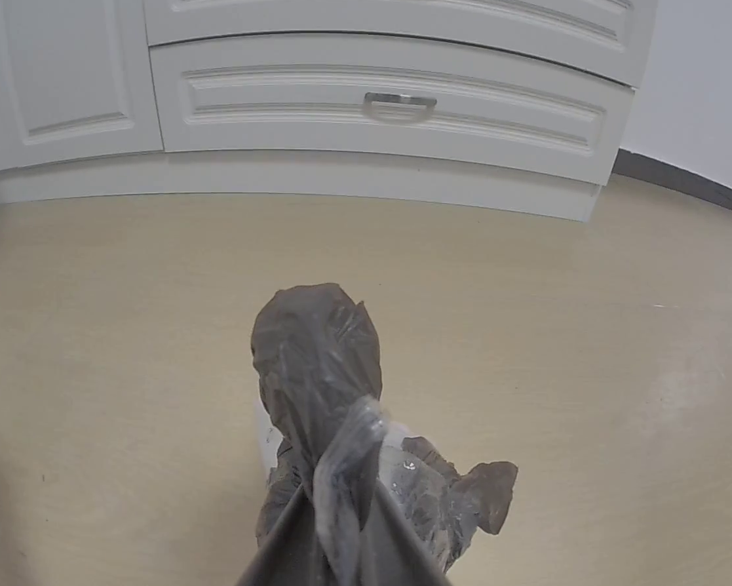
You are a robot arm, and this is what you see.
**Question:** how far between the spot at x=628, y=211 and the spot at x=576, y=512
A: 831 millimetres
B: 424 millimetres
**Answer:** A

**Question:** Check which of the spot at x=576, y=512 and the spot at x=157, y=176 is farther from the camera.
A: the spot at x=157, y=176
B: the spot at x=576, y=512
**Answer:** A

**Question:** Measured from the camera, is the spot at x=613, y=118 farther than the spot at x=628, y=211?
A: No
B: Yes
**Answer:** A

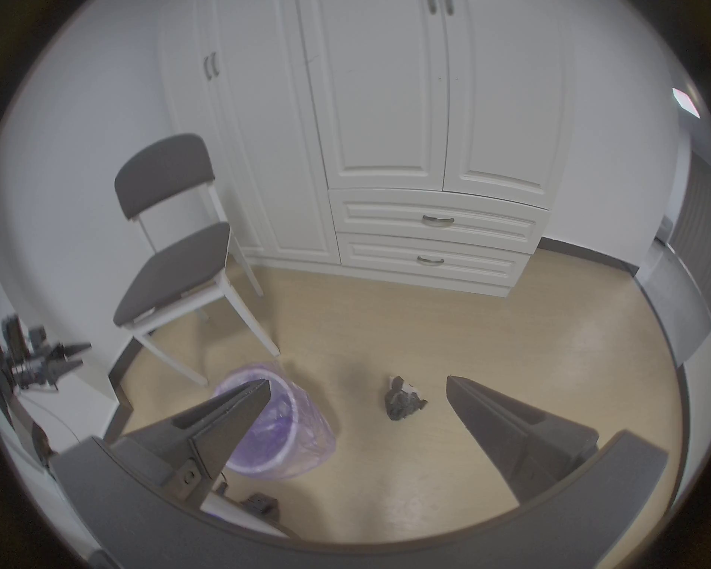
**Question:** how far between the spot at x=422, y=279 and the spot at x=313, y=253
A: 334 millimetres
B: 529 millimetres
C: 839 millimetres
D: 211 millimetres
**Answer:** B

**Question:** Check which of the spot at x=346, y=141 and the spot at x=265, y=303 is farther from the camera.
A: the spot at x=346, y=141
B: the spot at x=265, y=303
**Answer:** B

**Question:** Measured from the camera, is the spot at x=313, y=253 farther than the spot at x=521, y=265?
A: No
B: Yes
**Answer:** B

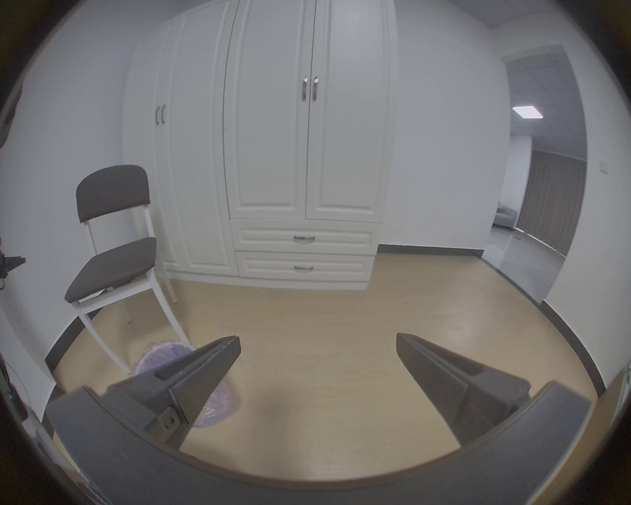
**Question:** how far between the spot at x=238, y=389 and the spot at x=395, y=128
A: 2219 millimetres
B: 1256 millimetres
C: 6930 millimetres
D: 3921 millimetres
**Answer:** B

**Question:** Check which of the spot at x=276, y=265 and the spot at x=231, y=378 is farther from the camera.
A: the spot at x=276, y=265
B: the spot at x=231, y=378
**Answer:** A

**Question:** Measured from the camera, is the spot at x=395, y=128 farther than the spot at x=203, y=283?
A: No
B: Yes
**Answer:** A

